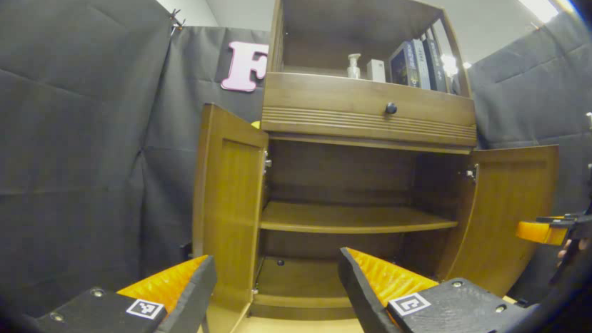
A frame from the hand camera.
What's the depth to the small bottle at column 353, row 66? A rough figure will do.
From the viewpoint of this photo, the small bottle at column 353, row 66 is 72cm away.
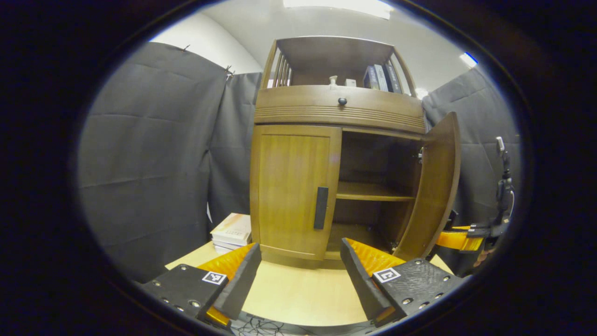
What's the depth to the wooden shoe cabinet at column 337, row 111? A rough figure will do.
From the viewpoint of this photo, the wooden shoe cabinet at column 337, row 111 is 44cm away.
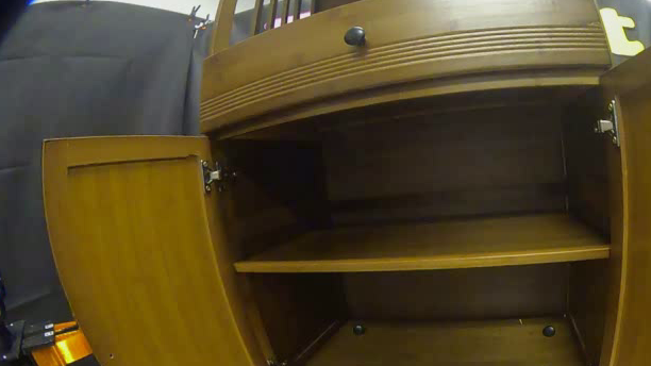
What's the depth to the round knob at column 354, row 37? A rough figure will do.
From the viewpoint of this photo, the round knob at column 354, row 37 is 37cm away.
